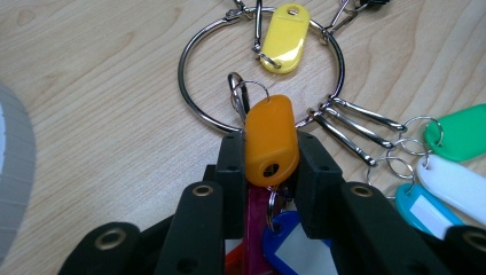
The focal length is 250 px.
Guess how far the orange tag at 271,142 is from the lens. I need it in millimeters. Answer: 84
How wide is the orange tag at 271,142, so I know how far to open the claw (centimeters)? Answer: 1.8
